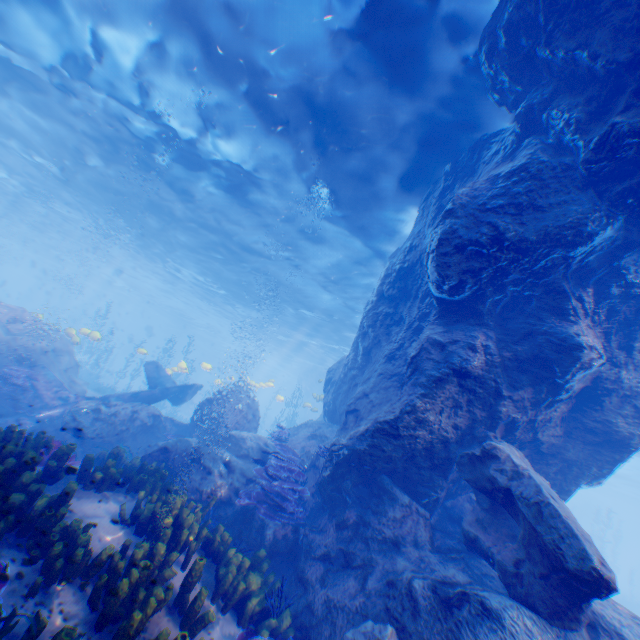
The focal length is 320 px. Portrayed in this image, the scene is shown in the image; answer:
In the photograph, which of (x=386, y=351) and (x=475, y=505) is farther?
(x=386, y=351)

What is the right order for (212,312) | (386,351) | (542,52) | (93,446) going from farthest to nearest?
(212,312)
(93,446)
(386,351)
(542,52)

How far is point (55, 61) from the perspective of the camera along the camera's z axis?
11.7 m

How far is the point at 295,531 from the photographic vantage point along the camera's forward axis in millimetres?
7492

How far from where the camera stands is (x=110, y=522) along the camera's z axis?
5570mm

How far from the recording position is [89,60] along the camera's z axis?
36.3 feet

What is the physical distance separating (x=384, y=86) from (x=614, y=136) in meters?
5.41

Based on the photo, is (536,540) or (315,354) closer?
(536,540)

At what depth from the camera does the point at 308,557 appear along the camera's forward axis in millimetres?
6906

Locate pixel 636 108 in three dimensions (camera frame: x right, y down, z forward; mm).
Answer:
(4891, -3269, 4945)

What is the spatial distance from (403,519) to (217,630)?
12.5 ft

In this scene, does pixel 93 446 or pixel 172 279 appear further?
pixel 172 279

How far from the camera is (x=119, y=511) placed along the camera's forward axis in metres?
5.95

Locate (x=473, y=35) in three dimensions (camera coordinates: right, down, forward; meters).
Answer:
(3.22, -5.97, 6.71)

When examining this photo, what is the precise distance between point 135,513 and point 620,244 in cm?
1067

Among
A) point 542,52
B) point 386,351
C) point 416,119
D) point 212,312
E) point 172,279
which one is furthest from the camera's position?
point 212,312

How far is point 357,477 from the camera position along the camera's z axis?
7648 millimetres

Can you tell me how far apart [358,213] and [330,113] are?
13.9 feet

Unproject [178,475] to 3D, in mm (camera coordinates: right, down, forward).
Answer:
(-3769, 4142, 8523)

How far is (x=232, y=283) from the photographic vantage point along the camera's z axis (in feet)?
89.6

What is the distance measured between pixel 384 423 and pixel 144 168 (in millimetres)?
16799

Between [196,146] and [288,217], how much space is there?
4.72m

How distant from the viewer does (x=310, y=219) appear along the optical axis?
48.5 feet
